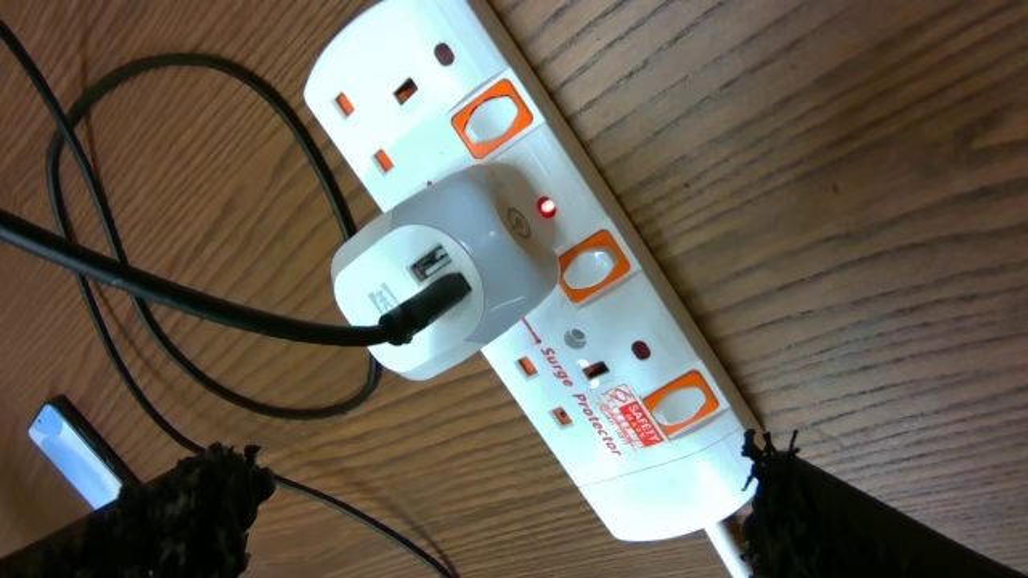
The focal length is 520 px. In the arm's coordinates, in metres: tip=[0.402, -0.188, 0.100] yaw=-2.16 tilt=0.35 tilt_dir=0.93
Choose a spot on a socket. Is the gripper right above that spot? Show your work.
Socket: pixel (643, 400)
Where the gripper would land: (600, 301)
Error right in the picture ≈ 0.016 m
Error up in the picture ≈ -0.034 m
Picture right, in the arm's axes = (cos(yaw), sin(yaw)) = (cos(-2.16), sin(-2.16)) = (-0.556, -0.831)
Picture up, in the arm's axes = (-sin(yaw), cos(yaw)) = (0.831, -0.556)
Move = error right × picture right + error up × picture up = 0.016 × (-0.556, -0.831) + (-0.034) × (0.831, -0.556) = (-0.037, 0.006) m
Target = tip + move = (0.402, -0.188) + (-0.037, 0.006) = (0.365, -0.182) m
Length of the move = √((-0.037)² + 0.006²) = 0.037 m
Lined up (within 0.02 m)? 0.037 ≥ 0.02, so no
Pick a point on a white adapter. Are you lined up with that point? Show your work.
White adapter: pixel (508, 270)
Where the gripper would land: (600, 301)
Error right in the picture ≈ -0.019 m
Error up in the picture ≈ 0.019 m
Picture right, in the arm's axes = (cos(yaw), sin(yaw)) = (cos(-2.16), sin(-2.16)) = (-0.556, -0.831)
Picture up, in the arm's axes = (-sin(yaw), cos(yaw)) = (0.831, -0.556)
Move = error right × picture right + error up × picture up = -0.019 × (-0.556, -0.831) + 0.019 × (0.831, -0.556) = (0.026, 0.005) m
Target = tip + move = (0.402, -0.188) + (0.026, 0.005) = (0.428, -0.183) m
Length of the move = √(0.026² + 0.005²) = 0.026 m
Lined up (within 0.02 m)? 0.026 ≥ 0.02, so no
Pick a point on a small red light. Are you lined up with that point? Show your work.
Small red light: pixel (548, 207)
Where the gripper would land: (600, 301)
Error right in the picture ≈ -0.018 m
Error up in the picture ≈ 0.027 m
Picture right, in the arm's axes = (cos(yaw), sin(yaw)) = (cos(-2.16), sin(-2.16)) = (-0.556, -0.831)
Picture up, in the arm's axes = (-sin(yaw), cos(yaw)) = (0.831, -0.556)
Move = error right × picture right + error up × picture up = -0.018 × (-0.556, -0.831) + 0.027 × (0.831, -0.556) = (0.032, 0.000) m
Target = tip + move = (0.402, -0.188) + (0.032, 0.000) = (0.434, -0.188) m
Length of the move = √(0.032² + 0.000²) = 0.032 m
Lined up (within 0.02 m)? 0.032 ≥ 0.02, so no
